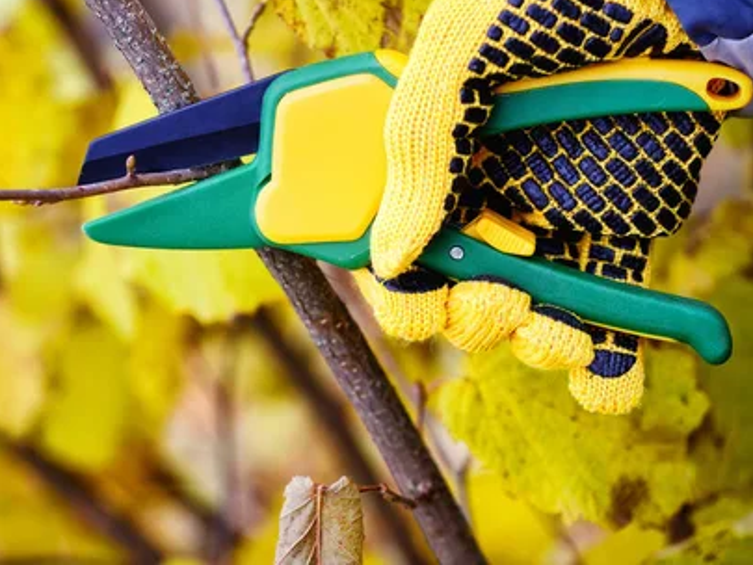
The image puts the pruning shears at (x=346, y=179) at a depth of 17.8 inches.
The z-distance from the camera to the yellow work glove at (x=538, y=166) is 18.0 inches.
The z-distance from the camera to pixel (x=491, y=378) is 21.7 inches.
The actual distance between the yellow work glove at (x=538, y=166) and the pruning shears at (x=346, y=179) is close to 2.4 inches.
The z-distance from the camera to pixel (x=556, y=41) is 17.0 inches.
